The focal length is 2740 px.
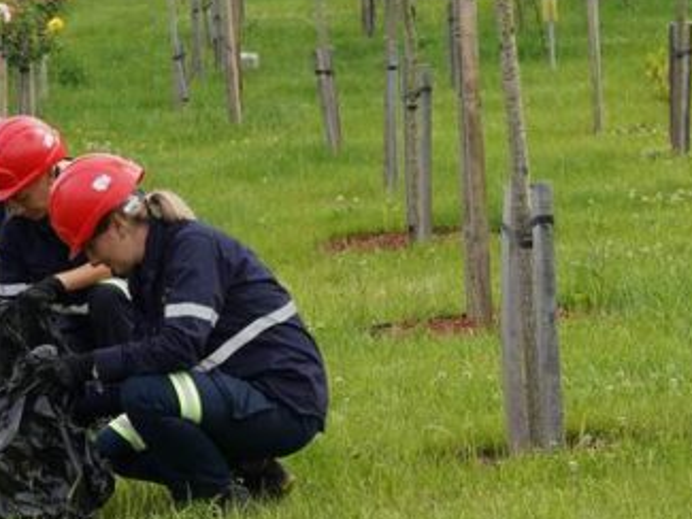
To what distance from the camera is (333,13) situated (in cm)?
4098

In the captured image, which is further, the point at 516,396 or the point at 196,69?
the point at 196,69

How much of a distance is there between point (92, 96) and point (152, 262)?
2062cm

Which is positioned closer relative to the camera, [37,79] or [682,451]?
[682,451]

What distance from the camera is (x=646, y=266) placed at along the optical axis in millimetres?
13296

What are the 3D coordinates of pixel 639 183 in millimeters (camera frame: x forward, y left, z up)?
(17436, -1853, 475)

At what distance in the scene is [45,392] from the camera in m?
8.33

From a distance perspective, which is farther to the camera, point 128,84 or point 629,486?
point 128,84

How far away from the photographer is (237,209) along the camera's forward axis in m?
17.7

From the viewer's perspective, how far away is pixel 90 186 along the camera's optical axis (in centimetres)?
827

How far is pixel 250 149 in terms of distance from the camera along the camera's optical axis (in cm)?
2182

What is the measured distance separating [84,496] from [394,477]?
103 cm

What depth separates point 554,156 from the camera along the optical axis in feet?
64.5

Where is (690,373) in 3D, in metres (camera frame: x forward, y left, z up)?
(10.30, -1.29, -0.43)

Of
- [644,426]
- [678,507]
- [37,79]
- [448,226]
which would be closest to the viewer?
[678,507]

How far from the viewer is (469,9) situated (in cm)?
1022

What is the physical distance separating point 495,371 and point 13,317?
2.47 m

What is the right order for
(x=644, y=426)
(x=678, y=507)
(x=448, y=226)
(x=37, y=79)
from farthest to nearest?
(x=37, y=79) → (x=448, y=226) → (x=644, y=426) → (x=678, y=507)

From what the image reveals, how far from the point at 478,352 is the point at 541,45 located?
22.3 m

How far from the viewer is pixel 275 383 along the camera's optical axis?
27.7ft

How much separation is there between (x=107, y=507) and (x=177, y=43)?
18465mm

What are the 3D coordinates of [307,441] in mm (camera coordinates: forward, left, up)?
(8466, 118, -563)

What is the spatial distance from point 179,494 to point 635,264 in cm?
532
